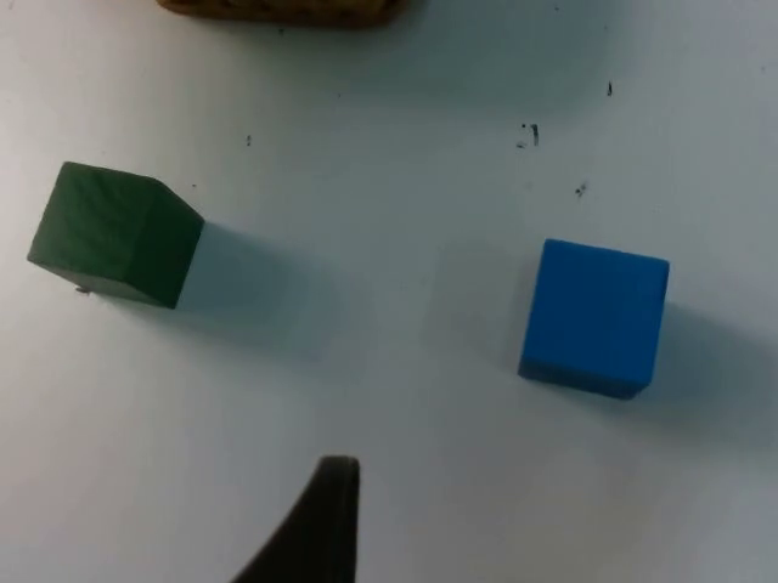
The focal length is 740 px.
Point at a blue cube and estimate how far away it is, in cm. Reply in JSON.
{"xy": [595, 316], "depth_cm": 28.7}
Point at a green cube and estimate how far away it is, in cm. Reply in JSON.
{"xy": [113, 235], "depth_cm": 32.8}
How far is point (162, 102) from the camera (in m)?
0.403
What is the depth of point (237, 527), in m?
0.338
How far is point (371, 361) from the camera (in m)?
0.348
